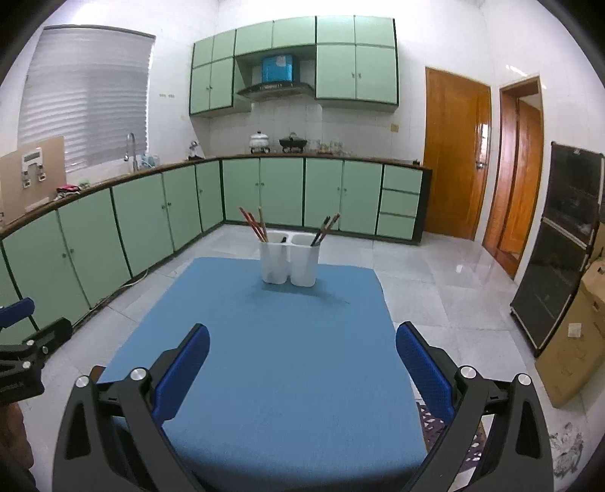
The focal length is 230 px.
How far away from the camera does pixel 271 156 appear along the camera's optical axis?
211.2 cm

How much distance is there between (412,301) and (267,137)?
84.84 inches

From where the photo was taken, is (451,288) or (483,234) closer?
(451,288)

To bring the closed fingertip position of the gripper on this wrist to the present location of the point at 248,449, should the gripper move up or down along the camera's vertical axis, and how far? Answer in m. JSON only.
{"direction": "down", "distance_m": 0.230}

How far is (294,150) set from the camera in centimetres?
228.0

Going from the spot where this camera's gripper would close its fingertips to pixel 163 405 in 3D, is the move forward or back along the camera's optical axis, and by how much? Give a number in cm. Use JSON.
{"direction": "back", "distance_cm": 7.0}

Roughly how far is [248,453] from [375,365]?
10.54 inches

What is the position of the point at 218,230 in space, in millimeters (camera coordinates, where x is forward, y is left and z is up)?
(2408, 915, 301)

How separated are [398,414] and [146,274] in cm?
186.3

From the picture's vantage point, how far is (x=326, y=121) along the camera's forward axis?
7.516 feet

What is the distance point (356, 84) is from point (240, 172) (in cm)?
146.9

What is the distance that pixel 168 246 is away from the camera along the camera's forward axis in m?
1.717

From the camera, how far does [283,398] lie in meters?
0.321

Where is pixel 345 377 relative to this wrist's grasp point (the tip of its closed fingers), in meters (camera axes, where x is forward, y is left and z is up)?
(0.230, -0.072, -0.170)

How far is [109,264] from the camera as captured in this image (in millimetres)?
1159

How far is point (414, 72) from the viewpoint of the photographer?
1.740 m

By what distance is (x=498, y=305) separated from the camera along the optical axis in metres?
1.245

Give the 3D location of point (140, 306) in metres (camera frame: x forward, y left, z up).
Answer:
(1.201, 1.039, -0.310)

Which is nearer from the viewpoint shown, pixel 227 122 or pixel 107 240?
pixel 107 240

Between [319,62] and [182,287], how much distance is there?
7.433 ft

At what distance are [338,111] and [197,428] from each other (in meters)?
2.775

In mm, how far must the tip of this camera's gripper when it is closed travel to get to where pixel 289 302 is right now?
425

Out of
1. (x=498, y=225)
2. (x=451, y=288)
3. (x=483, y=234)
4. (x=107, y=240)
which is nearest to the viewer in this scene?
(x=107, y=240)

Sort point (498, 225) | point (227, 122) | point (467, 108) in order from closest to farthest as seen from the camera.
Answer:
point (467, 108)
point (498, 225)
point (227, 122)

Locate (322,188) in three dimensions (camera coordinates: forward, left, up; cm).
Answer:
(212.9, -18.9, 65.8)

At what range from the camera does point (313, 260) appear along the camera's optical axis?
0.571 meters

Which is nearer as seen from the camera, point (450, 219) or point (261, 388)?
point (261, 388)
